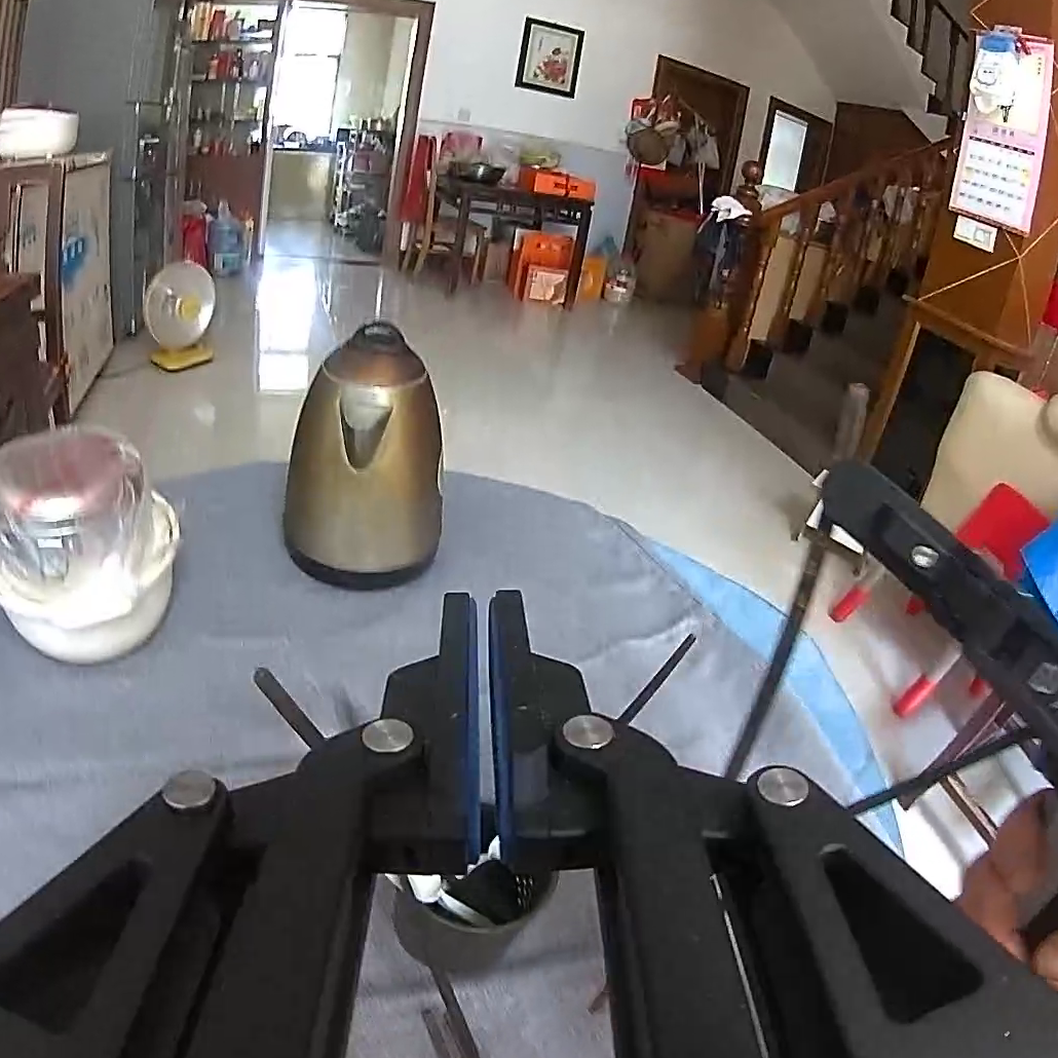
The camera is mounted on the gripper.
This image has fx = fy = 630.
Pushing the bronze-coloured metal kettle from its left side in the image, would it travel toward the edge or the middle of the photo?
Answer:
The middle
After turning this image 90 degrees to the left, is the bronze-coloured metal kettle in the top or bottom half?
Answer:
Bottom
